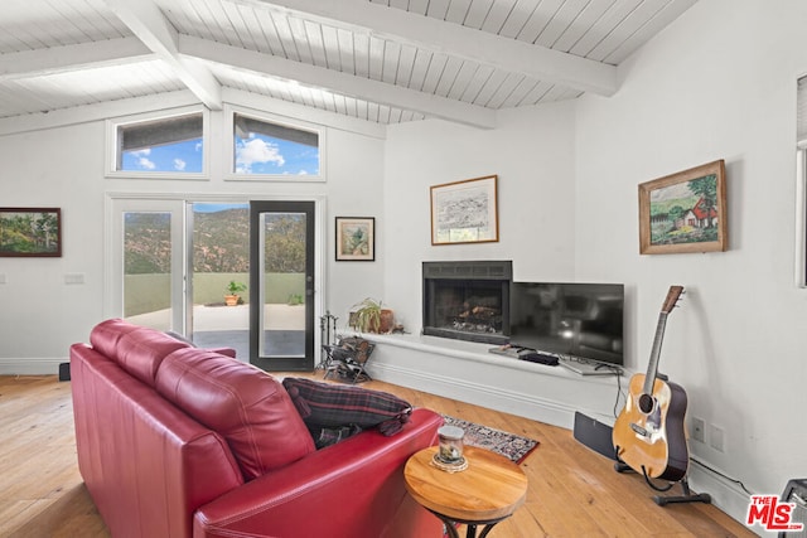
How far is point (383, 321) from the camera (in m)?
4.312
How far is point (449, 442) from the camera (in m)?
1.287
